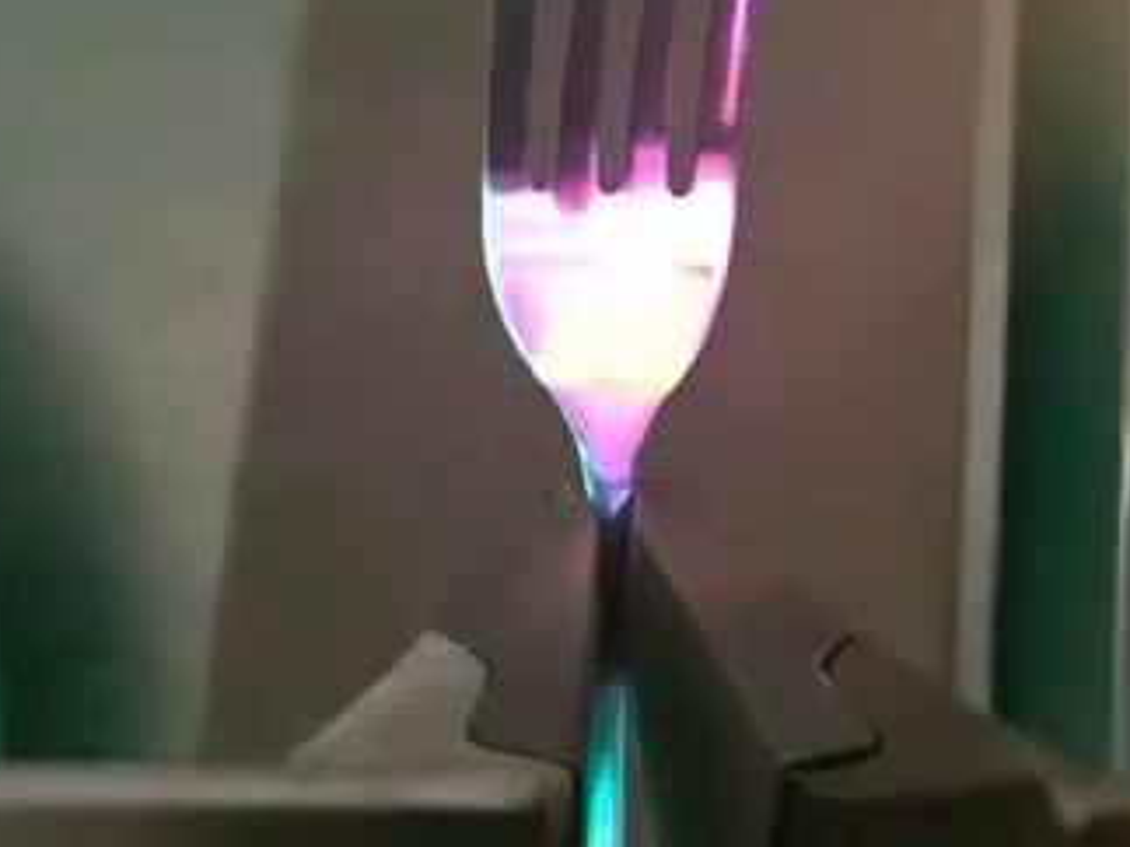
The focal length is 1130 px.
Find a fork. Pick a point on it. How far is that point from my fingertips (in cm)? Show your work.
Where the fingertips would meet: pixel (611, 552), depth: about 10.9 cm
Fork: pixel (617, 190), depth: about 11.6 cm
Ahead = object depth - fingertip depth = 11.6 - 10.9 = 0.7 cm
Right of the fingertips: about 0.1 cm
Down from the fingertips: about -3.6 cm
Straight-line distance = sqrt(ahead^2 + right^2 + down^2) = sqrt(0.7^2 + 0.1^2 + (-3.6)^2) = 3.7 cm
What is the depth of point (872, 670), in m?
0.069
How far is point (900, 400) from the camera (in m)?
0.195
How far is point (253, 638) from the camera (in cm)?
20.2
